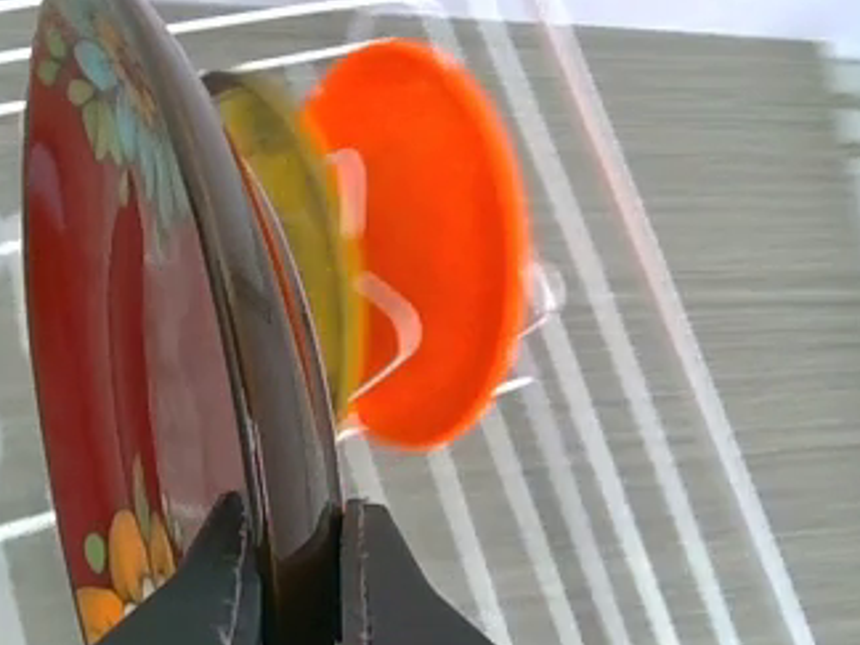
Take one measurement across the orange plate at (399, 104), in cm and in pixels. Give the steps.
Actual size: about 14.1 cm
Opposite edges: (396, 41), (460, 434)
Size in the image = sqrt((460 - 396)^2 + (434 - 41)^2) = 398 px
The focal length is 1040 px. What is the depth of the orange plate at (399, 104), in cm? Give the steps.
Depth = focal length * actual size / size in the image = 1040 * 14.1 / 398 = 36.8 cm
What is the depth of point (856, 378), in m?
0.52
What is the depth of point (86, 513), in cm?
23.7
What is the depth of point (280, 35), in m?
0.49
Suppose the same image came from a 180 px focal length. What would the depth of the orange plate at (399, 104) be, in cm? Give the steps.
Depth = focal length * actual size / size in the image = 180 * 14.1 / 398 = 6.4 cm
